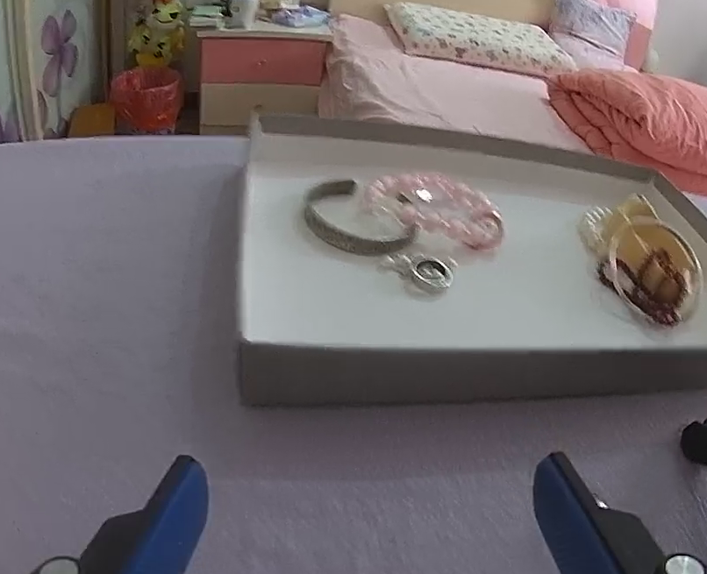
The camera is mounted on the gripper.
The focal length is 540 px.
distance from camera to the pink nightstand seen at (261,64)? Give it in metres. That's 1.768 m.
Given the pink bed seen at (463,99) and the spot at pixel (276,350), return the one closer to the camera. The spot at pixel (276,350) is in front.
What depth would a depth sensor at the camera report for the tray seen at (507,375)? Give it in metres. The depth is 0.207 m.
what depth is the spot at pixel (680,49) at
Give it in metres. About 2.234 m.
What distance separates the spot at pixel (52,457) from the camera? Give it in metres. That's 0.169 m.
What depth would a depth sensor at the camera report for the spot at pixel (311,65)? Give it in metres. It's about 1.797 m away.
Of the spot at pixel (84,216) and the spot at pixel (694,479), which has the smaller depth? The spot at pixel (694,479) is closer to the camera.
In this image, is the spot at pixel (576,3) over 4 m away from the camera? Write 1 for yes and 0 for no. 0
